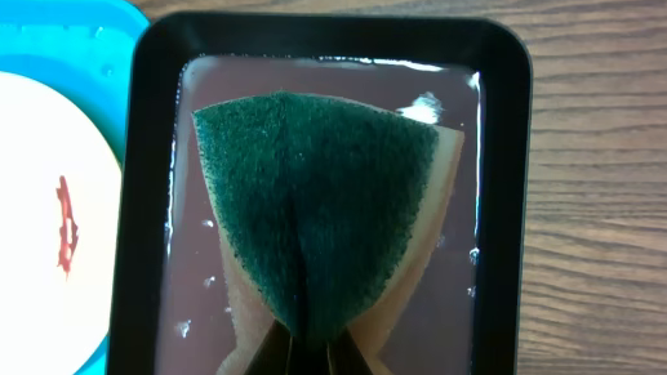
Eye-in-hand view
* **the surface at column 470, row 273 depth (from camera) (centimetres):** 22.4
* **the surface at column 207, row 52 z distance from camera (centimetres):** 23.3
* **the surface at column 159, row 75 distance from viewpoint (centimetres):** 21.7
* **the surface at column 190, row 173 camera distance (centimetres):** 23.3
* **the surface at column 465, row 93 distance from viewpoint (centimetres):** 22.8
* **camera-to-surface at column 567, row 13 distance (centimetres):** 23.1
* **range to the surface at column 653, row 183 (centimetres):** 22.6
